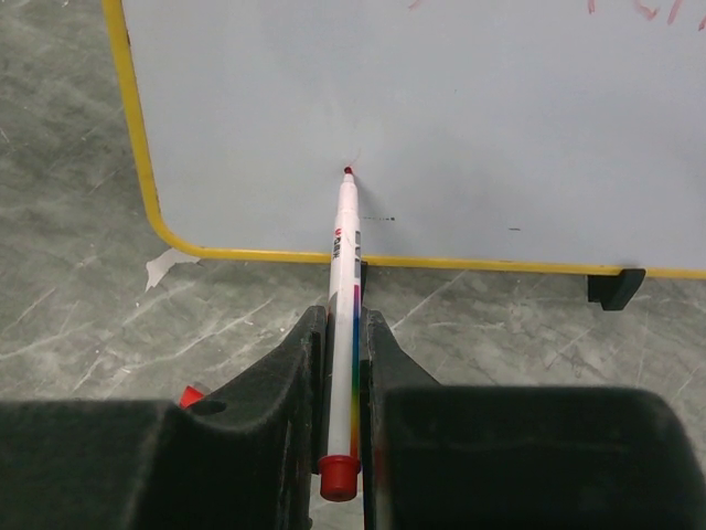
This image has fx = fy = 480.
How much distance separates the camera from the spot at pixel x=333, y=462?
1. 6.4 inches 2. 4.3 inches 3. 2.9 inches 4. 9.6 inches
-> 2
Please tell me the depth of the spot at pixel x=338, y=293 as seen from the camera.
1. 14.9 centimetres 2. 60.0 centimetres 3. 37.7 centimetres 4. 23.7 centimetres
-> 1
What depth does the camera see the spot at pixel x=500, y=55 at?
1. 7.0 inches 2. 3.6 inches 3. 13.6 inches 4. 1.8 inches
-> 1
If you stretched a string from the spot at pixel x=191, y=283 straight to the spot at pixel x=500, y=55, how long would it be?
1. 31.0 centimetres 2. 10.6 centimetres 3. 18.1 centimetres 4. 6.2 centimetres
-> 3
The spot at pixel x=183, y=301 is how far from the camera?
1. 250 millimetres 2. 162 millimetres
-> 1
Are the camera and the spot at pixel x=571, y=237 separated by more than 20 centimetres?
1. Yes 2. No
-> 1
